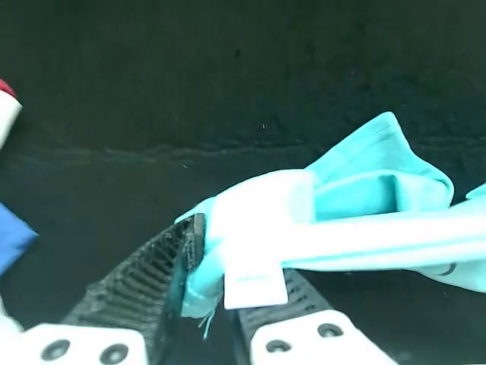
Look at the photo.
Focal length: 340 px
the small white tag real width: 0.016 metres
